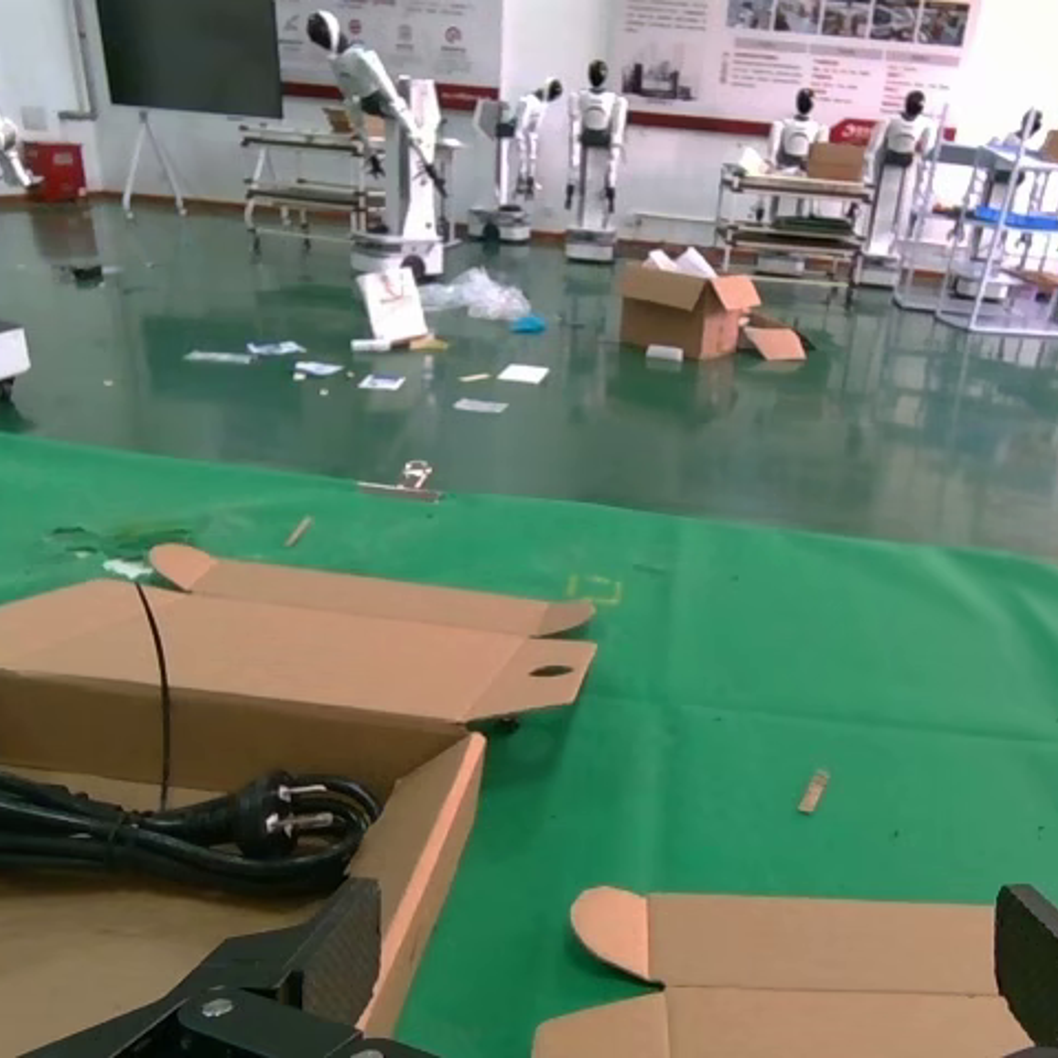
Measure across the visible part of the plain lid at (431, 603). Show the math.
True size ≈ 29.2 cm
Edge pixels: (153, 564), (583, 625)
Apparent size = sqrt((583 - 153)^2 + (625 - 564)^2) = 434 px
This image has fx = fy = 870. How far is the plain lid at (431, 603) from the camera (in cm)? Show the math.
Distance from the camera = focal length * true size / apparent size = 870 * 29.2 / 434 = 58.5 cm
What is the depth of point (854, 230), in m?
5.594
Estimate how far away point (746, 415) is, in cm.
363.7
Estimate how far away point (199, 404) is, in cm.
319.4
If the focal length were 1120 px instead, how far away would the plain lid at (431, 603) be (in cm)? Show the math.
Distance from the camera = focal length * true size / apparent size = 1120 * 29.2 / 434 = 75.4 cm
